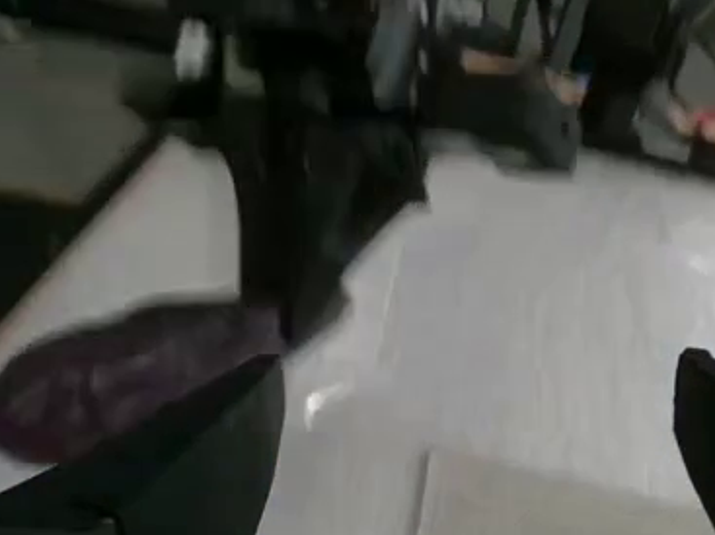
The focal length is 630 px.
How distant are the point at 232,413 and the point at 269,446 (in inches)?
0.65

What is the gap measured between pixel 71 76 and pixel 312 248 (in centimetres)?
41.9

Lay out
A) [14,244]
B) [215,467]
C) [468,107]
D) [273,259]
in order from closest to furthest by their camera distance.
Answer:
[215,467], [468,107], [273,259], [14,244]

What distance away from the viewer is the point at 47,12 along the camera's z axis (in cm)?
62.4

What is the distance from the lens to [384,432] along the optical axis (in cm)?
31.8

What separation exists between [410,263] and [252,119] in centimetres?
19.3

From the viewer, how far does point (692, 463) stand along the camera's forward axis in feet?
0.305

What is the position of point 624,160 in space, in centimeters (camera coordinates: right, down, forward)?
(25.5, -10.3, 58.5)

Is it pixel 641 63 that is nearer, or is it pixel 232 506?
pixel 232 506

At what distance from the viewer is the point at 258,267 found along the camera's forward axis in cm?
25.3

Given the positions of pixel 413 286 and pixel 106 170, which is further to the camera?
pixel 106 170

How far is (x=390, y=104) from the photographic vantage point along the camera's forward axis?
0.239 meters

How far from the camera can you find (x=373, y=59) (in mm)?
231

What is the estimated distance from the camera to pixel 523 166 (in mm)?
212

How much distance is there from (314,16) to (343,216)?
0.073m

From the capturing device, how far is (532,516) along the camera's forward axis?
0.947 ft

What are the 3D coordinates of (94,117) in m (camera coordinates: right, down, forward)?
(-0.200, -0.115, 0.517)
